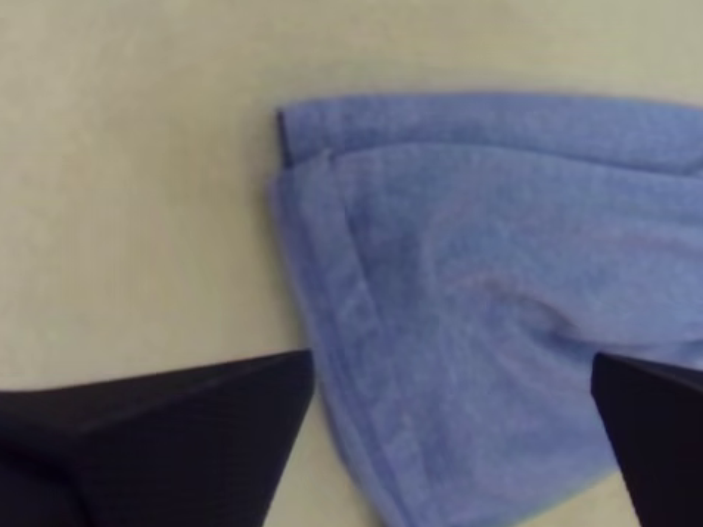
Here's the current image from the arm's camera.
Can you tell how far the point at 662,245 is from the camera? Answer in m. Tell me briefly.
About 0.219 m.
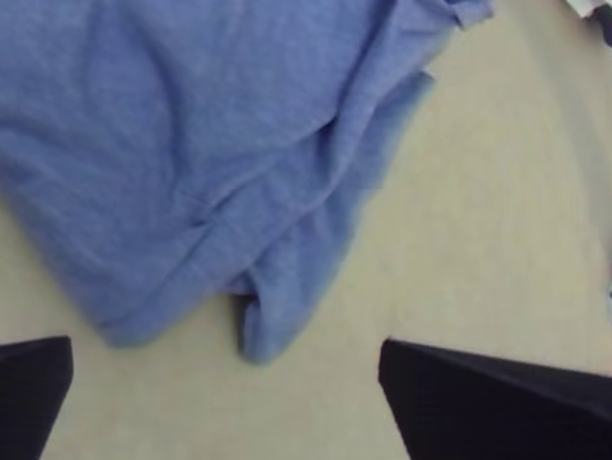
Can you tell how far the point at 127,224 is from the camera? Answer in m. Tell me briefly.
About 0.203 m.
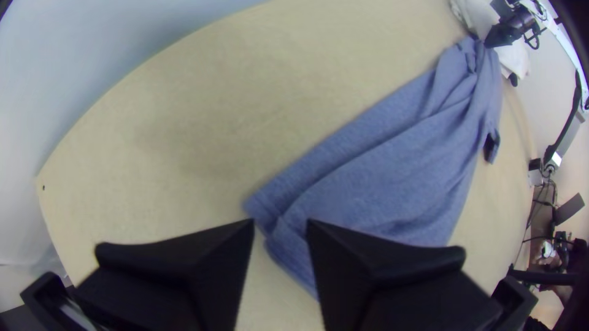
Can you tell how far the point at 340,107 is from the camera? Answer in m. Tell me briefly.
About 0.205 m.
